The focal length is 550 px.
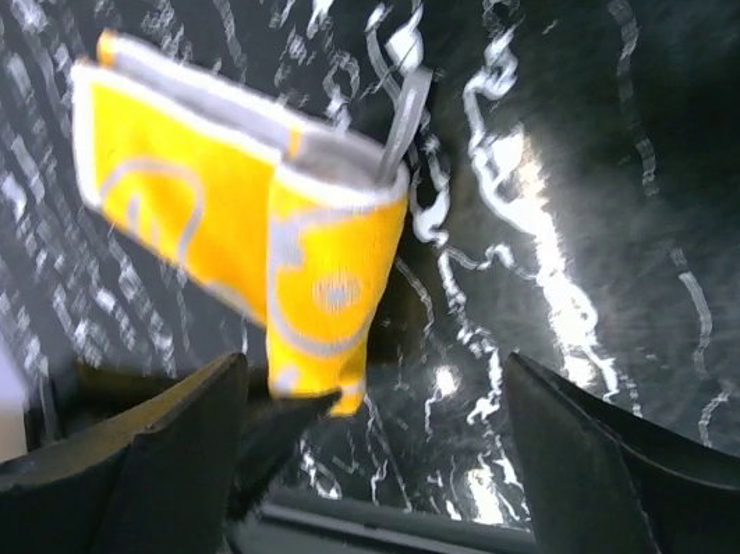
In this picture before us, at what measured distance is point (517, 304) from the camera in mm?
247

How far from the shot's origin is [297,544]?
43.9 centimetres

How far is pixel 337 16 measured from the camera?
0.248m

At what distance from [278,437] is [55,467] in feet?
0.624

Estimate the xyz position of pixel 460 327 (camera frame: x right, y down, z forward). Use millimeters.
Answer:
(45, 25, 270)

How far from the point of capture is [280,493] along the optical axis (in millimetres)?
431

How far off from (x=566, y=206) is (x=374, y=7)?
118 mm

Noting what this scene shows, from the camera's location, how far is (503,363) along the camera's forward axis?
0.861ft

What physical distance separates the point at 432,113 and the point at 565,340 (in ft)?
0.378

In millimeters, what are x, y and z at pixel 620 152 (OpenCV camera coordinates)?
(92, -46, 200)

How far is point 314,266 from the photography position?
0.751ft

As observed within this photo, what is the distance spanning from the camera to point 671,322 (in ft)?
0.689

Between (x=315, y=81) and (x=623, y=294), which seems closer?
(x=623, y=294)

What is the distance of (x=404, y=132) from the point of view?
24.4 cm

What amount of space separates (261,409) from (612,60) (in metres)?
0.202

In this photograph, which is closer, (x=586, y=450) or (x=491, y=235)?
(x=586, y=450)

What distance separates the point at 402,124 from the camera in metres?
0.244

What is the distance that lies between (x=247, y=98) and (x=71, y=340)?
387 mm

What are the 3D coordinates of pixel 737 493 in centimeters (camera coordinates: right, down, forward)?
(3.6, 2.1, 5.2)

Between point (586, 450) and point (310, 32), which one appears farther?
point (310, 32)

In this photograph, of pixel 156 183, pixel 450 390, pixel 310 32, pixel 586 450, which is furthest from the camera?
pixel 156 183

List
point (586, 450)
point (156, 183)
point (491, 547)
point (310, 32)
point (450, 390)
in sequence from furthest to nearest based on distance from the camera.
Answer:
point (156, 183) > point (491, 547) > point (450, 390) > point (310, 32) > point (586, 450)
